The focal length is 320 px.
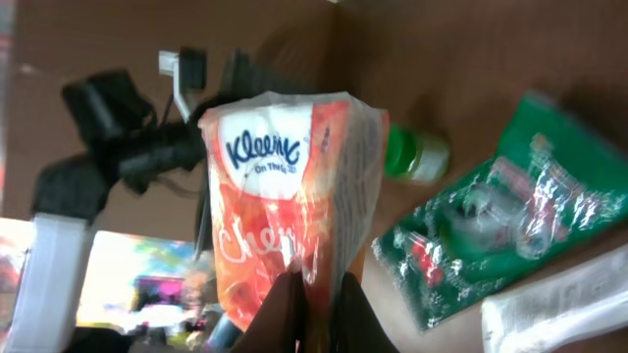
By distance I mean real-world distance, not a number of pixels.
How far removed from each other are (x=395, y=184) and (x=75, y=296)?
0.473 m

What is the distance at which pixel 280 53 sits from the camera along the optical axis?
90.4 cm

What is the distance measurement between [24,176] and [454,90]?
37.89 inches

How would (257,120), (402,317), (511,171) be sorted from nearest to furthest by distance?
1. (257,120)
2. (511,171)
3. (402,317)

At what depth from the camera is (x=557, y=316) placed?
0.813ft

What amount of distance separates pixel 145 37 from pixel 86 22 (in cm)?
12.7

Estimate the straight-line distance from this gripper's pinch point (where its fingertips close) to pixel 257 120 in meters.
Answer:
0.059

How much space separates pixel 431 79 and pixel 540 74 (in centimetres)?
17.9

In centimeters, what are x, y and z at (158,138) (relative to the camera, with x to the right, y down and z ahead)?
(-17.9, -4.3, 37.2)

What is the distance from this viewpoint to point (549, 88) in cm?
32.5

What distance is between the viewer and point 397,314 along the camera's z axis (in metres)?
0.468

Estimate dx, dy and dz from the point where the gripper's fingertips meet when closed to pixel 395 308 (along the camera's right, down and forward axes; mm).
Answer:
(127, 165, 380)

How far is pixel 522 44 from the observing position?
363 millimetres

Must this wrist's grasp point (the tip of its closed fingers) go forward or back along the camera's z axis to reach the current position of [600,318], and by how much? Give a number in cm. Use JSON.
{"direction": "forward", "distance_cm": 12.8}

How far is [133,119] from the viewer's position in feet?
1.198

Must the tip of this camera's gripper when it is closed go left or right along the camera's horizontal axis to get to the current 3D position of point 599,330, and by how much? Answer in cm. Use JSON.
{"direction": "right", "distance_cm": 20.9}

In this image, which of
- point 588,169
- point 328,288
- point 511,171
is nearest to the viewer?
point 328,288

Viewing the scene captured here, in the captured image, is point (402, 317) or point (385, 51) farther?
point (385, 51)

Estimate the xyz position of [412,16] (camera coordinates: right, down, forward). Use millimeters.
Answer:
(187, -294, 584)

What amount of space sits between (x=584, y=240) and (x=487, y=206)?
88 millimetres

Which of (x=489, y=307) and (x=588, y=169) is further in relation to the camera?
(x=489, y=307)

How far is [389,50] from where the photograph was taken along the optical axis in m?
0.638

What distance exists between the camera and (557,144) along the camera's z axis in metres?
0.275

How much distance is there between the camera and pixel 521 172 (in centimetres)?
30.0

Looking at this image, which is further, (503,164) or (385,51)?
(385,51)

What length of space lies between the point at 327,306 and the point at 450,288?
0.349 metres

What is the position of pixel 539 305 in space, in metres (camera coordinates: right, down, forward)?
(0.195, 0.111, 0.269)
